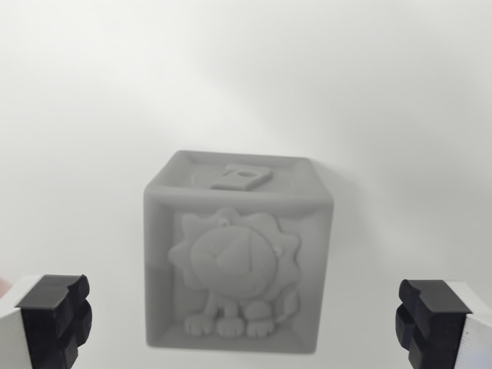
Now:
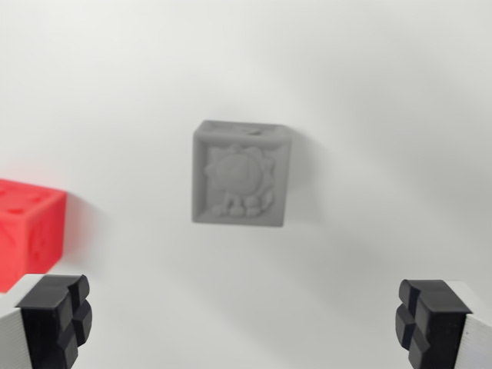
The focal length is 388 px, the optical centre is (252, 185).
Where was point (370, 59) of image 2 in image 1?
[455, 50]
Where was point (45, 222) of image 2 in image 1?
out of view
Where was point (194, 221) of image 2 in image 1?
[151, 344]
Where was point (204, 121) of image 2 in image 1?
[177, 155]
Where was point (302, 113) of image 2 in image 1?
[339, 139]
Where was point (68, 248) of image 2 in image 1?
out of view
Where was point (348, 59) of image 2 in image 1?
[419, 50]
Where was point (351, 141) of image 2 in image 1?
[419, 183]
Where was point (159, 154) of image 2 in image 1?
[107, 204]
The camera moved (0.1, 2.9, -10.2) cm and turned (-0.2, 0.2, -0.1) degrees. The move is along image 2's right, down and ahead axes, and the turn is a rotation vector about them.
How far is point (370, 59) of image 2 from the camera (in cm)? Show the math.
Same point in image 1: (455, 50)
Lens distortion: small
Without the rotation = (455, 50) rotated by (0.2, -0.2, 0.1) degrees = (454, 49)
Parallax in x = 454 - 370 = 84 px
Pixels from centre = 454 - 252 = 202 px
Depth = (focal length × move right - pixels from centre × move ahead) / parallax = (388 × 0.1 - 202 × (-10.2)) / 84 = (38.8 - (-2060.4)) / 84 = 2099.2 / 84 = 25.0 cm
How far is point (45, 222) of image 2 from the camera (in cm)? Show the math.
Same point in image 1: out of view, so can't triangulate
Depth ≈ 25.4 cm
